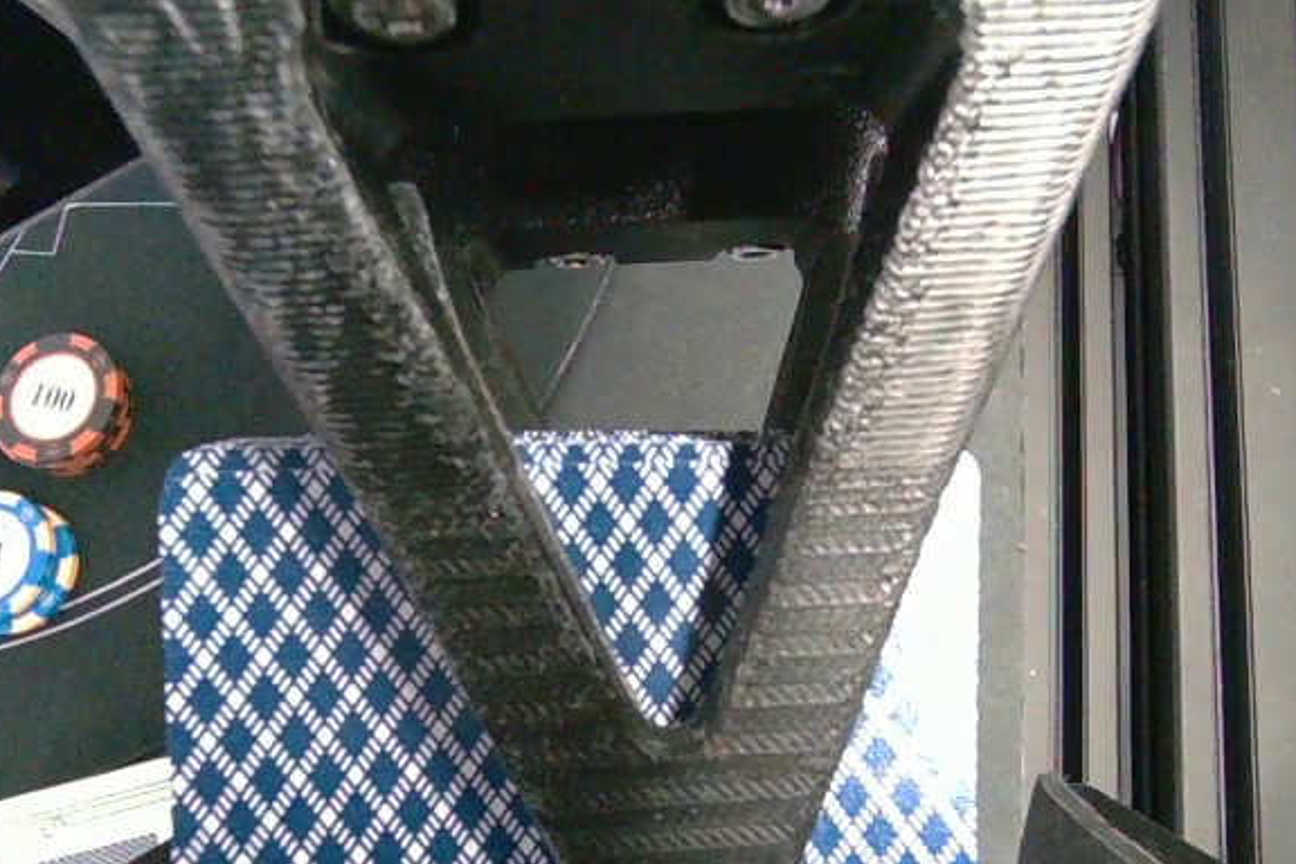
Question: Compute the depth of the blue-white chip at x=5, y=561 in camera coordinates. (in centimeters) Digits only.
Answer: 25.7

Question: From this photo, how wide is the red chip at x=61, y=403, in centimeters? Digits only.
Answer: 4.2

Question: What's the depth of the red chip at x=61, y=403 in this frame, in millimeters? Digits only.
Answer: 258

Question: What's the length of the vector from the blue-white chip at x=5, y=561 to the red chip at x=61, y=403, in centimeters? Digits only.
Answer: 4.9

